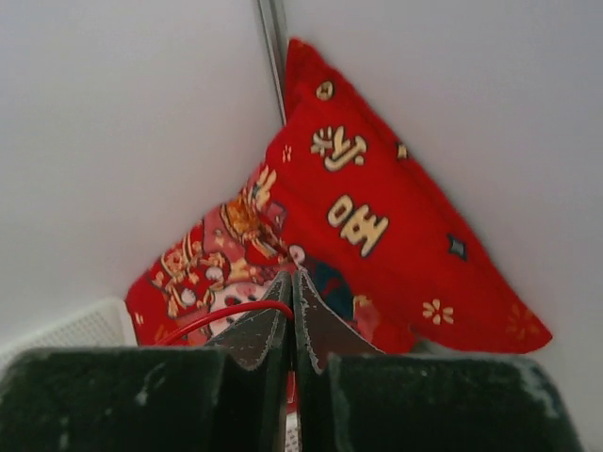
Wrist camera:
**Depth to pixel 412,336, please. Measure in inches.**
Approximately 23.0 inches.

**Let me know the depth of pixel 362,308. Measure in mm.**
Approximately 556 millimeters.

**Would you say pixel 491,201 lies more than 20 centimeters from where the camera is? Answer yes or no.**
Yes.

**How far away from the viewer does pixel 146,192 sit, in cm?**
Approximately 62.4 centimeters.

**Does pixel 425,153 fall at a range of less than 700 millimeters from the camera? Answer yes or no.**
Yes.

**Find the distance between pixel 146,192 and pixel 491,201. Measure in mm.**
Approximately 522 millimeters.

